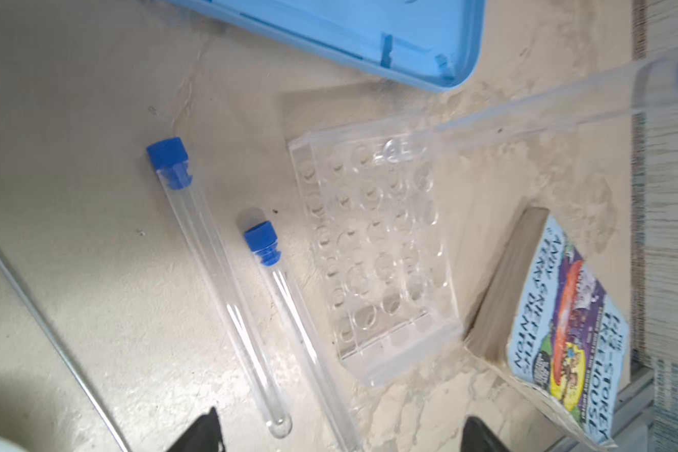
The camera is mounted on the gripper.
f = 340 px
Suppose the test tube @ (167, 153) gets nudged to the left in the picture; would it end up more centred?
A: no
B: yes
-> A
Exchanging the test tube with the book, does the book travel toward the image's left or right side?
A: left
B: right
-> A
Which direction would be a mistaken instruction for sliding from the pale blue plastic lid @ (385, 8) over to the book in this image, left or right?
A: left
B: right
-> A
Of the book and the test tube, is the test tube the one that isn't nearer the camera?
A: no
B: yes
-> A
